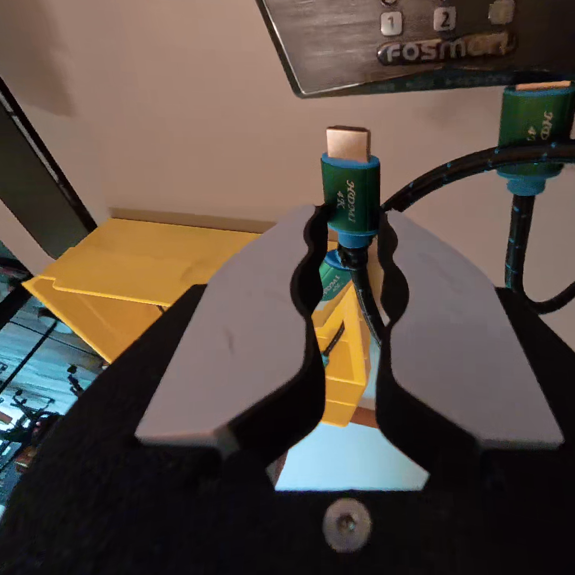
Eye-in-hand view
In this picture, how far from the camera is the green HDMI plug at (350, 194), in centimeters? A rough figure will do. 12 centimeters
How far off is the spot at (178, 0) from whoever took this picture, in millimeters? 245 millimeters
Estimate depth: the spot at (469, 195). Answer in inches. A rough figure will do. 11 inches
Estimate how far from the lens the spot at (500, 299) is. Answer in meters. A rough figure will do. 0.08 meters
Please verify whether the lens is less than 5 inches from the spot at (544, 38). Yep
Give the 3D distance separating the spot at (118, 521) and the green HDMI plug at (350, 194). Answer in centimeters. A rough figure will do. 10 centimeters
